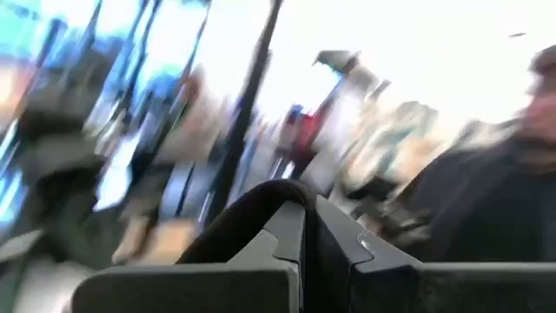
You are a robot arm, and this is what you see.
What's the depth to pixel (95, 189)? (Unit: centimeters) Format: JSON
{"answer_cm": 29.7}
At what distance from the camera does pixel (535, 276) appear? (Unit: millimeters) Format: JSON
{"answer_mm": 35}
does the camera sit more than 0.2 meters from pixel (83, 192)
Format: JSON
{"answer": true}
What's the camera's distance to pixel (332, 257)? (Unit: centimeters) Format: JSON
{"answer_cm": 7.2}
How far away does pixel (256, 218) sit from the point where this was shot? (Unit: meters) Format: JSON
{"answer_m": 0.113}
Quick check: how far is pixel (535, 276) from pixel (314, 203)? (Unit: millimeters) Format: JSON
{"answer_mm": 63}
